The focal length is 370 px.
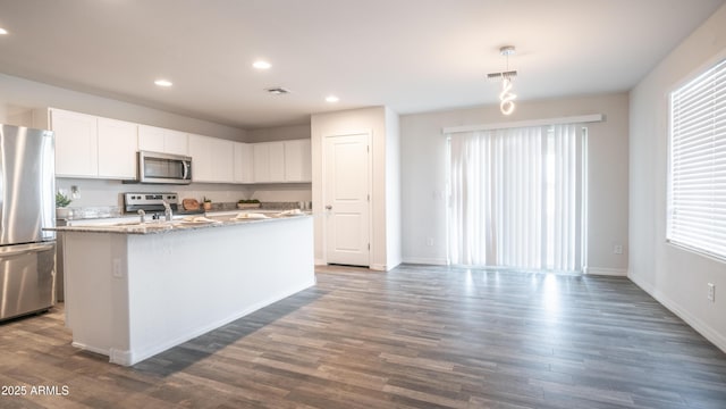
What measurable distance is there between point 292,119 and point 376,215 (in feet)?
7.69

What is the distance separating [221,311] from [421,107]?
4.07 meters

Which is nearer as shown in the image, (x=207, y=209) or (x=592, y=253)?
(x=592, y=253)

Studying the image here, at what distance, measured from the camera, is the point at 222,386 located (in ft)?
7.47

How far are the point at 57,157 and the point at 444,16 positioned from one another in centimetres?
426

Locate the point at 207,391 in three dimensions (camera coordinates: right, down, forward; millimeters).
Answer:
(-933, 1116, 2225)

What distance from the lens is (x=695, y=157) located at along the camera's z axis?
324cm

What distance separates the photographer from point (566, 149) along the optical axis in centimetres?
531

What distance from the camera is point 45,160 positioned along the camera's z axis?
3.79 metres

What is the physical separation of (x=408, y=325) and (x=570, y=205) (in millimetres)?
3430

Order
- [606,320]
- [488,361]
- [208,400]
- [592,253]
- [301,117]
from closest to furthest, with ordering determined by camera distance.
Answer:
[208,400] < [488,361] < [606,320] < [592,253] < [301,117]

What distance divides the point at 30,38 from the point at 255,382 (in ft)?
10.8

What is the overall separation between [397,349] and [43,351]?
2.68 meters

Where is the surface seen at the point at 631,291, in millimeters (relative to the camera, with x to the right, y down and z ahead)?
(3117, 1008, 4320)

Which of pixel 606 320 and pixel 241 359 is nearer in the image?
pixel 241 359

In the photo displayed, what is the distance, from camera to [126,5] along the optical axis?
255 centimetres

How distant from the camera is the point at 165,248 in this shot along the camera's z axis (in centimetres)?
284

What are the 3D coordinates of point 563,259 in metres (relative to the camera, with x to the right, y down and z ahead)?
(2.88, 0.79, 5.35)

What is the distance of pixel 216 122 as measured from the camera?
6684mm

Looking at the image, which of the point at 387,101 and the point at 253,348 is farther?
the point at 387,101

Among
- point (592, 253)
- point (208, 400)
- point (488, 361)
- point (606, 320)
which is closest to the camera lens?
point (208, 400)

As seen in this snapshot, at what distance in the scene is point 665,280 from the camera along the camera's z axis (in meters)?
3.77

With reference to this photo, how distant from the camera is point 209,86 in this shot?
448 cm
